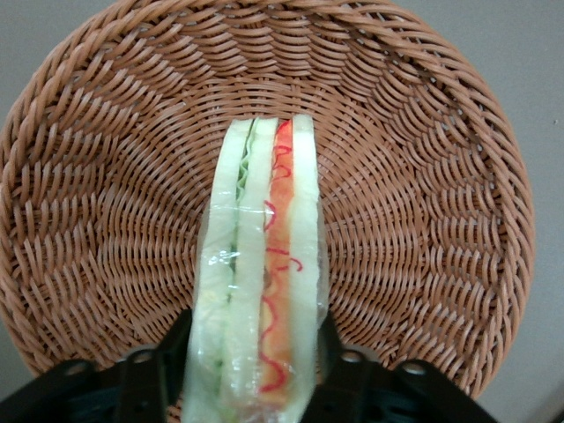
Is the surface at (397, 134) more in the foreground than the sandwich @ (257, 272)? No.
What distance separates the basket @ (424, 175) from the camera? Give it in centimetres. 20.7 cm.
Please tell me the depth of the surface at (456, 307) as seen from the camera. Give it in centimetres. 20.2 cm.
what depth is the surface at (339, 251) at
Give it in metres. 0.221 m.
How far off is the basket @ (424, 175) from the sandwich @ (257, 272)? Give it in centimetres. 13.0 cm.
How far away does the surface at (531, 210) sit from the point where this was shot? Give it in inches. 6.7 in.
